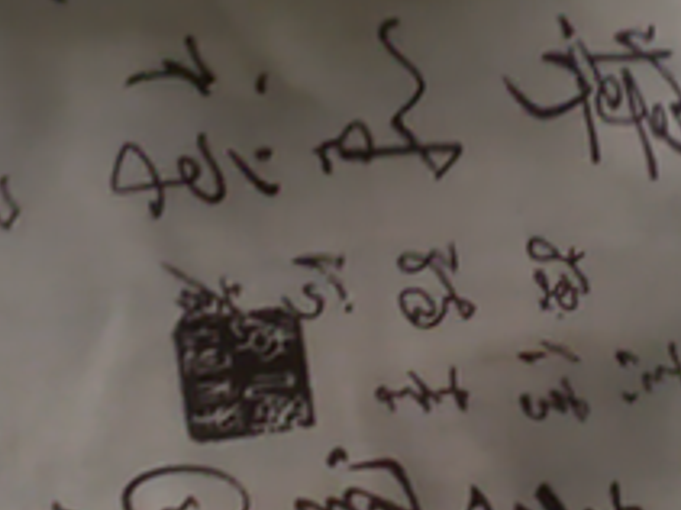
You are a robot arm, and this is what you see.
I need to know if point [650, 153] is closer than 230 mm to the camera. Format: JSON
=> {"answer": false}
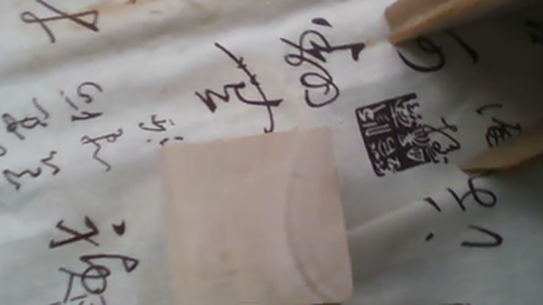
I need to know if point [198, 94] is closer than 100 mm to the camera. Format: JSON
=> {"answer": false}
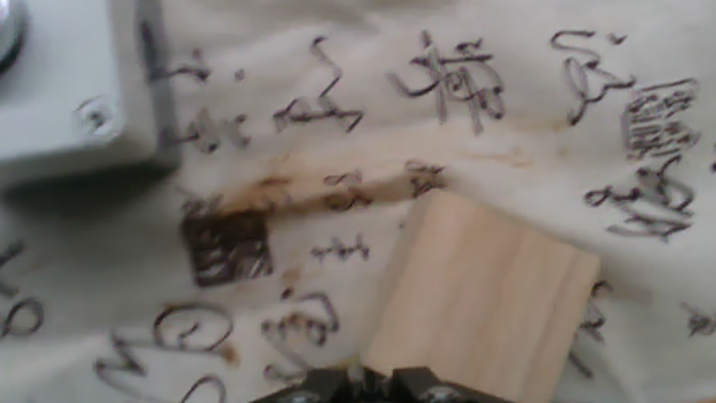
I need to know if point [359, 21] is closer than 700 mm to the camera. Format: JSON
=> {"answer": true}
